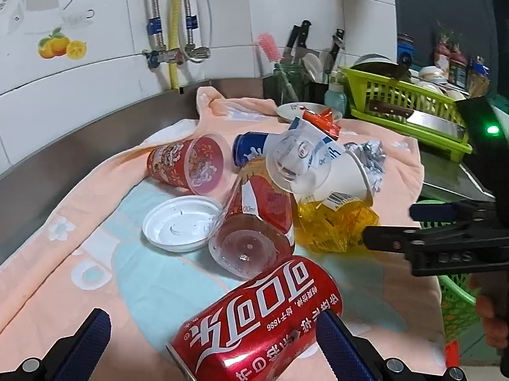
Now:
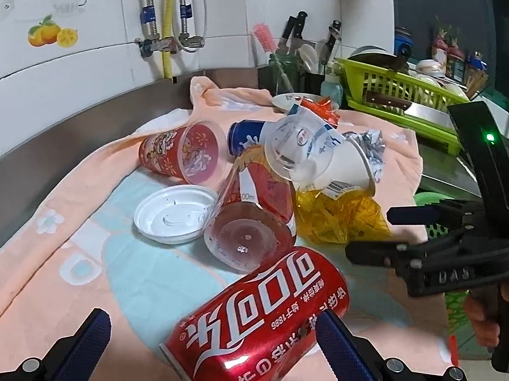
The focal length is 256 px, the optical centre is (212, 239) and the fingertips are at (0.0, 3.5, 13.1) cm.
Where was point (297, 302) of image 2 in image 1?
[291, 307]
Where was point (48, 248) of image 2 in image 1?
[59, 255]
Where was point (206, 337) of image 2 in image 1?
[208, 337]
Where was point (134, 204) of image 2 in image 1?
[143, 213]
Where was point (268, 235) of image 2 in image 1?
[268, 245]
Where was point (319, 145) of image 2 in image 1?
[319, 158]
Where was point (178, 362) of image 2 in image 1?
[182, 360]
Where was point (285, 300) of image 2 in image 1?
[280, 304]
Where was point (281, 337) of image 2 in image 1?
[276, 338]
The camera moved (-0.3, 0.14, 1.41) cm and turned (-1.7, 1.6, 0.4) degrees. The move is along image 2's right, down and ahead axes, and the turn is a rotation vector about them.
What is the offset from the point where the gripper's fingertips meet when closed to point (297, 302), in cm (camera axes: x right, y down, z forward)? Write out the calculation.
In image 1: (291, 307)
Lens distortion: small
Corrected for the turn = (291, 307) rotated by (1.7, -1.6, -0.4) degrees = (283, 298)
Parallax in x = 283 − 297 = -14 px
Pixels from centre = 283 − 212 = 71 px
Depth = (focal length × move right − pixels from centre × move ahead) ÷ parallax = (256 × (-0.3) − 71 × 1.41) ÷ (-14) = (-76.8 − 100.11) ÷ (-14) = -176.91 ÷ (-14) = 12.6 cm
Right of the camera ≈ 4.4 cm
Down from the camera ≈ 3.3 cm
From the fingertips = (right, down, depth) − fingertips = (4.4, 3.3, 12.6) − (0.0, 3.5, 13.1) = (4.4, -0.2, -0.5) cm
Between the fingers? maybe
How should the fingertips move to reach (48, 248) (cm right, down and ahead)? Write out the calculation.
In image 1: (59, 255)
Lens distortion: too large to triangulate
Depth ≈ 25.4 cm
Right of the camera ≈ -19.2 cm
Down from the camera ≈ 1.1 cm
From the fingertips = (right, down, depth) − fingertips = (-19.2, 1.1, 25.4) − (0.0, 3.5, 13.1) = (-19.2, -2.4, 12.3) cm
Between the fingers? no
